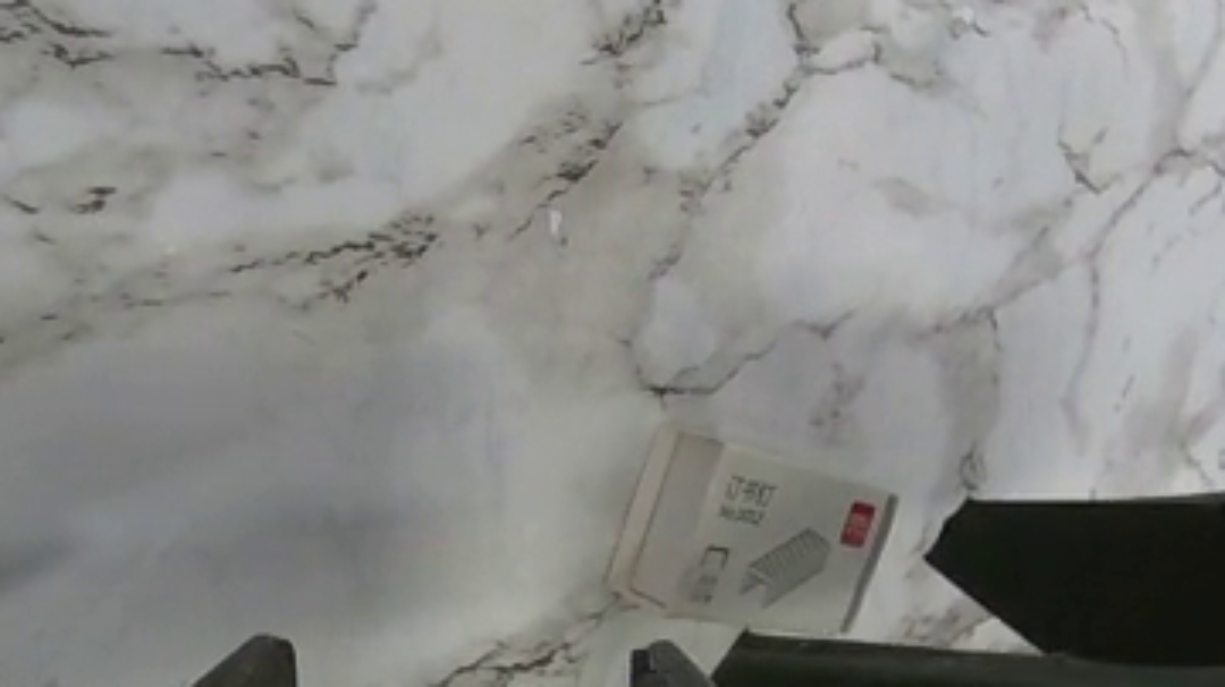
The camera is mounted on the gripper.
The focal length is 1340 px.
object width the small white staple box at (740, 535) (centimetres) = 3
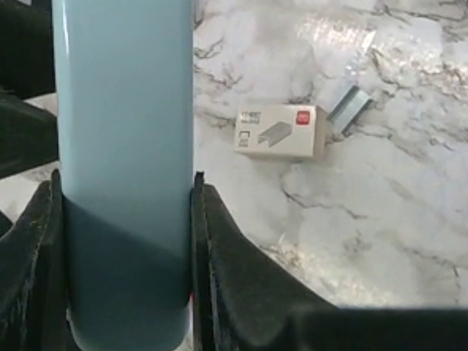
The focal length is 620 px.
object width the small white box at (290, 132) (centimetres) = 3
